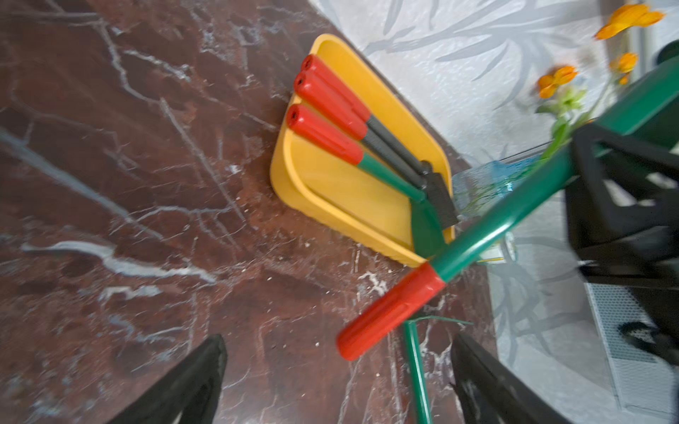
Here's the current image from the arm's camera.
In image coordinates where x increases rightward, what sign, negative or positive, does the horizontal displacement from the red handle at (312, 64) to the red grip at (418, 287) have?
positive
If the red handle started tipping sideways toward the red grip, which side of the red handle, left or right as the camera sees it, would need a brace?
right
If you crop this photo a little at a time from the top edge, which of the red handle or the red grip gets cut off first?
the red handle
